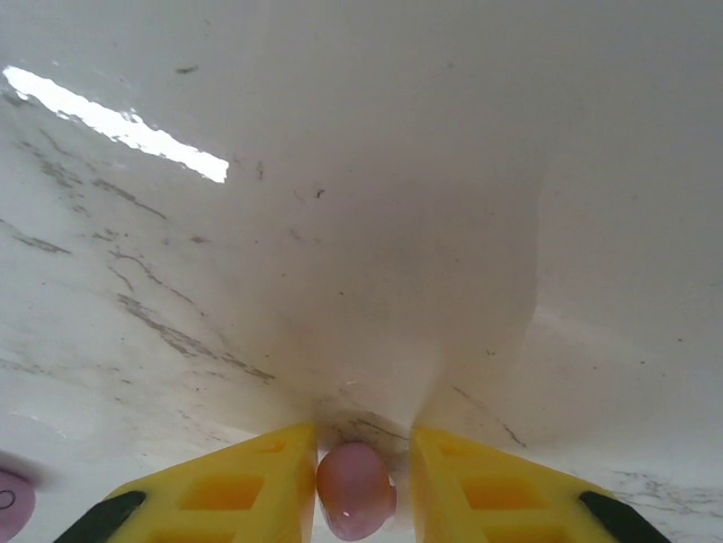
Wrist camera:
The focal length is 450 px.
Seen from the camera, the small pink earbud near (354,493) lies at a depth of 3.4 in.
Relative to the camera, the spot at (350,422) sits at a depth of 3.5 in.
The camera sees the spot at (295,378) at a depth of 3.2 in.
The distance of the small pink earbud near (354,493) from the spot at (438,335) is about 1.5 in.
